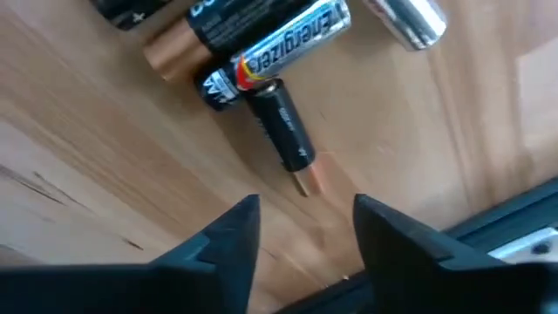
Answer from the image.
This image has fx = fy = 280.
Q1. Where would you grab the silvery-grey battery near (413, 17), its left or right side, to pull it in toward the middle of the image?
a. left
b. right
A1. a

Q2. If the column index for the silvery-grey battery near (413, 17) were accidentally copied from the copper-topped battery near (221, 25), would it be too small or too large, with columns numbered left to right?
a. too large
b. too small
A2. b

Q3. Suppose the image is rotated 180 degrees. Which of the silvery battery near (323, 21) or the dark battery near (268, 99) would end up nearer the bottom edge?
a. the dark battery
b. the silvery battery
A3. b

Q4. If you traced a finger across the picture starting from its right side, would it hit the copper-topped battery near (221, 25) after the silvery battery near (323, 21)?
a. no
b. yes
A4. b

